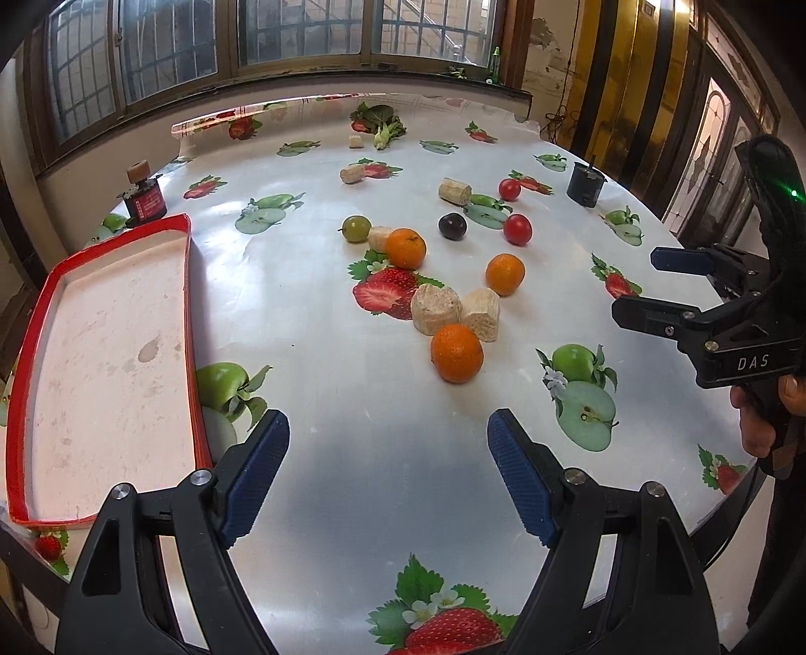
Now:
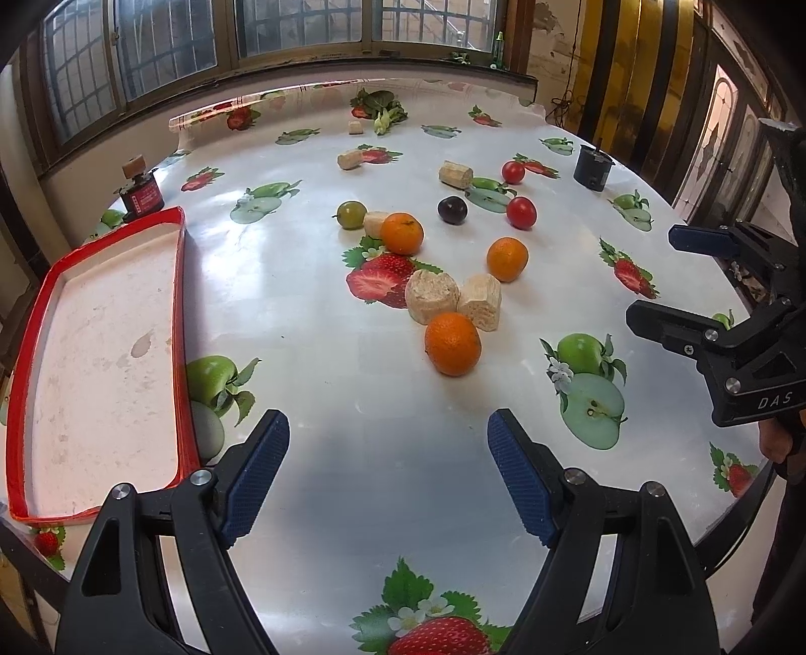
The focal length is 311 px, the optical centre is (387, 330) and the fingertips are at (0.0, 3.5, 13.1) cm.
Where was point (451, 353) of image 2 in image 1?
[455, 361]
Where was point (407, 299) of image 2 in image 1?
[413, 311]
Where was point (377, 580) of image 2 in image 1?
[389, 576]
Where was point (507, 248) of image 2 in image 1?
[505, 264]
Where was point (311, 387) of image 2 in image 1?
[320, 394]
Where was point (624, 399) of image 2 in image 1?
[615, 405]
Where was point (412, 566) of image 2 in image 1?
[423, 562]
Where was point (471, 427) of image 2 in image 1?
[474, 431]
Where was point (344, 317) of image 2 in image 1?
[351, 327]
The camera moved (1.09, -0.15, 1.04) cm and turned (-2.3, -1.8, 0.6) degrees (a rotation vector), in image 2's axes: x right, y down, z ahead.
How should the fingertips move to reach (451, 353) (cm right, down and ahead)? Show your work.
Match in image 1: (455, 361)
Lens distortion: too large to triangulate
Estimated depth ≈ 16.5 cm
Right of the camera = (x - centre x) · depth / focal length = (451 - 387) · 16.5 / 311 = 3.4 cm
Down from the camera = (y - centre y) · depth / focal length = (353 - 330) · 16.5 / 311 = 1.2 cm
From the fingertips = (right, down, depth) - fingertips = (3.4, 1.2, 16.5) - (0.0, 3.5, 13.1) = (3.4, -2.3, 3.4) cm
Between the fingers? no
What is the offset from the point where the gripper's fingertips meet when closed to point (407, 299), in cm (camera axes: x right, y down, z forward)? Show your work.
Match in image 1: (413, 311)
Lens distortion: small
Corrected for the turn = (413, 311) rotated by (2.3, 1.8, -0.6) degrees = (423, 298)
Shift in x = 423 - 407 = 16 px
Pixels from centre = 423 - 387 = 36 px
Depth = (focal length · move right - pixels from centre · move ahead) / shift = (311 · 1.09 - 36 · 1.04) / 16 = (338.99 - 37.44) / 16 = 301.55 / 16 = 18.8 cm
Right of the camera = (x - centre x) · depth / focal length = (407 - 387) · 18.8 / 311 = 1.2 cm
Down from the camera = (y - centre y) · depth / focal length = (299 - 330) · 18.8 / 311 = -1.9 cm
From the fingertips = (right, down, depth) - fingertips = (1.2, -1.9, 18.8) - (0.0, 3.5, 13.1) = (1.2, -5.4, 5.7) cm
Between the fingers? no
